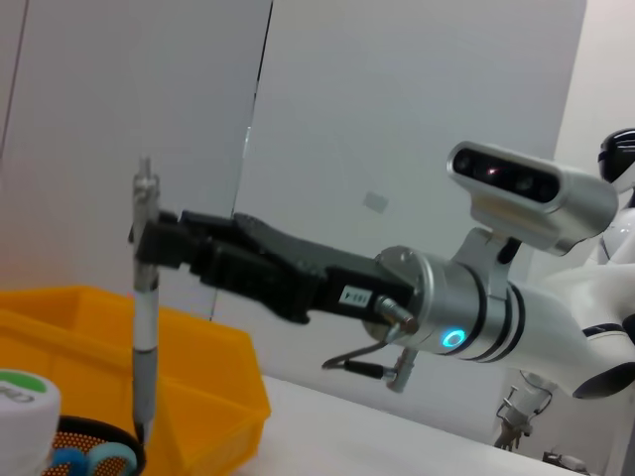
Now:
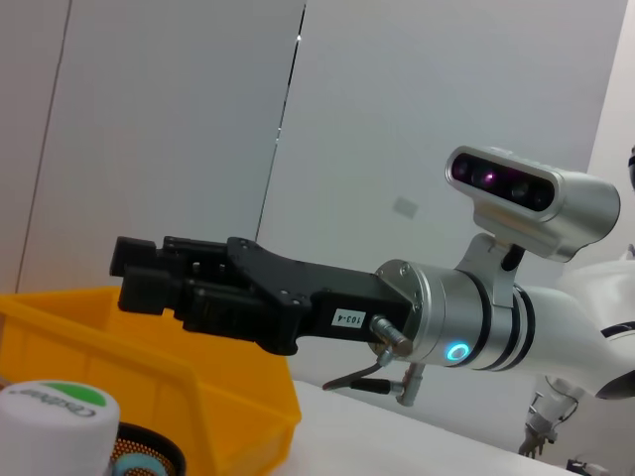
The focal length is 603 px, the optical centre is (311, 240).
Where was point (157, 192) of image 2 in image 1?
[124, 190]
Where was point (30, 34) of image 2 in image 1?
out of view
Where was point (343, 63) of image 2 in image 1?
[312, 61]
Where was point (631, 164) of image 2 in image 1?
[601, 159]
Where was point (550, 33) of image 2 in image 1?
[513, 30]
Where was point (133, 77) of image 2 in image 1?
[97, 74]
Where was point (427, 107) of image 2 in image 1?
[395, 104]
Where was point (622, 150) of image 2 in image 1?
[590, 146]
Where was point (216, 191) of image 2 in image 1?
[186, 189]
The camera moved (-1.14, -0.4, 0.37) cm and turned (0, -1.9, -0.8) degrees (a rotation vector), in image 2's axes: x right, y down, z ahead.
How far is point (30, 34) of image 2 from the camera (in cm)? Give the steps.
Same point in image 1: out of view, so can't triangulate
Depth by eye ≈ 43.9 cm
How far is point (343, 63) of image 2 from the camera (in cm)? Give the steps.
Same point in image 1: (312, 61)
Lens distortion: small
Corrected for the turn = (312, 61) rotated by (0, 1.9, 0.8) degrees = (335, 61)
Shift in x = 335 − 343 = -8 px, too small to triangulate
Depth by eye ≈ 81.1 cm
